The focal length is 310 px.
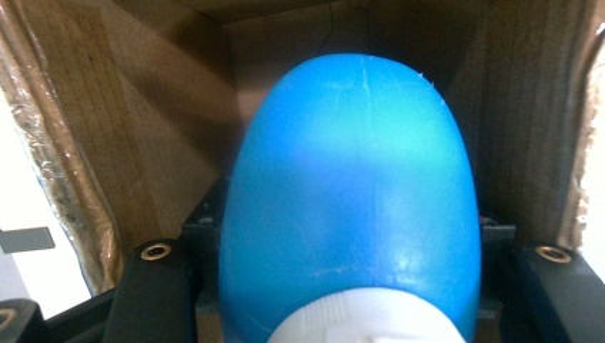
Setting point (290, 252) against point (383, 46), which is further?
point (383, 46)

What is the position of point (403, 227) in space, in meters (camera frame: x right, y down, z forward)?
(0.021, 0.011, 0.064)

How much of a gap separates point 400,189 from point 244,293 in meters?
0.040

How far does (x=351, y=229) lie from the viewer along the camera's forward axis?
2.47 inches

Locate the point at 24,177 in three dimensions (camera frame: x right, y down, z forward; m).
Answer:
(-0.228, 0.005, 0.253)

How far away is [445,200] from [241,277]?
4.7 centimetres

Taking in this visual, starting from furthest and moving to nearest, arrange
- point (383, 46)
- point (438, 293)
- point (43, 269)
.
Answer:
1. point (43, 269)
2. point (383, 46)
3. point (438, 293)

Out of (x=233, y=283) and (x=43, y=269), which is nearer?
(x=233, y=283)

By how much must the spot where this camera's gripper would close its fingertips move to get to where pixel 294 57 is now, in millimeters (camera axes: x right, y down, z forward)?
(-15, -85, 97)

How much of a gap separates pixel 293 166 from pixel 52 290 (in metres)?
0.337

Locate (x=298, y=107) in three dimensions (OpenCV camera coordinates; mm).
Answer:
(-1, -15, 72)

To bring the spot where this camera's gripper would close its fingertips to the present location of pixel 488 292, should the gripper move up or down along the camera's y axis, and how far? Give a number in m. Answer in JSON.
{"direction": "down", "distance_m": 0.023}

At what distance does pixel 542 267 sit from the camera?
63mm

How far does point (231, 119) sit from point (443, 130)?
0.155 meters

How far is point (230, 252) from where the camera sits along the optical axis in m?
0.070

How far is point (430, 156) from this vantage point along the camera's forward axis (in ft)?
0.226

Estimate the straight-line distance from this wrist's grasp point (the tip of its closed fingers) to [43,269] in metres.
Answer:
0.306

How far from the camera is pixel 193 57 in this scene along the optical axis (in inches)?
6.22

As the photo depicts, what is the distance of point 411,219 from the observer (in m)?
0.064

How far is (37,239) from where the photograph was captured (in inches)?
10.63

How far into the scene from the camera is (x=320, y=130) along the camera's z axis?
69 mm

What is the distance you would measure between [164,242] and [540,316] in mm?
80

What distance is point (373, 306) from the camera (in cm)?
5.4

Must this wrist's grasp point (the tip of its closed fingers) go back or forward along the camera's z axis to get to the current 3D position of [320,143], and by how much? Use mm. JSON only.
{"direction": "back", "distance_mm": 46}

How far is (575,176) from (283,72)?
6.99 inches

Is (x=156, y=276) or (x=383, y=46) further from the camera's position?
(x=383, y=46)

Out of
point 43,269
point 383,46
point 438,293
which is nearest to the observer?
point 438,293
